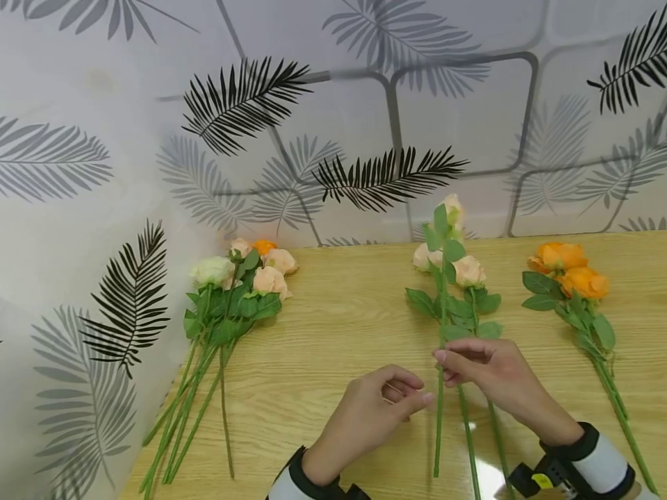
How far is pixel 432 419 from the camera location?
0.498 m

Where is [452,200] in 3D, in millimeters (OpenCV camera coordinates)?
(171, -79, 503)

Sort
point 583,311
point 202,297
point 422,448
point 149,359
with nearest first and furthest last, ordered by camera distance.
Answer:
point 422,448 → point 583,311 → point 149,359 → point 202,297

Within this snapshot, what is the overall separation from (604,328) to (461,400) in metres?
0.249

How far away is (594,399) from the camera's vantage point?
1.505ft

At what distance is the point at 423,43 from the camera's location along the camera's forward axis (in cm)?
43.9

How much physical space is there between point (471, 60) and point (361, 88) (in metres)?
0.150

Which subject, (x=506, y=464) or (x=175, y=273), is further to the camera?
(x=175, y=273)

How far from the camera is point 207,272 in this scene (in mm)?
710

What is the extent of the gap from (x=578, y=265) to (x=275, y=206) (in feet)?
1.850

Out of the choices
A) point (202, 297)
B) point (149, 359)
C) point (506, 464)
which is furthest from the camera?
point (202, 297)

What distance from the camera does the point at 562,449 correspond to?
316mm

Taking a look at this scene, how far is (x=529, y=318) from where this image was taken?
56.7cm

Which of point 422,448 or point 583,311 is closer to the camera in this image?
point 422,448

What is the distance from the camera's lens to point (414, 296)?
631 mm

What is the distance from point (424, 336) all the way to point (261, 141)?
44.8cm

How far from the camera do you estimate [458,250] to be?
492 mm

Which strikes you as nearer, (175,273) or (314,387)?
(314,387)

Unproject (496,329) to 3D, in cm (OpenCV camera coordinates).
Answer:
(25.9, 14.0, 54.6)

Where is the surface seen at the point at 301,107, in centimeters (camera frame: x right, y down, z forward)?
(-4.6, -23.5, 54.4)

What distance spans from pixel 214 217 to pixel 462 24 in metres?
0.578

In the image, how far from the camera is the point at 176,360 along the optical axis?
65.7 cm

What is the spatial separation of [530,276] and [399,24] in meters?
0.492
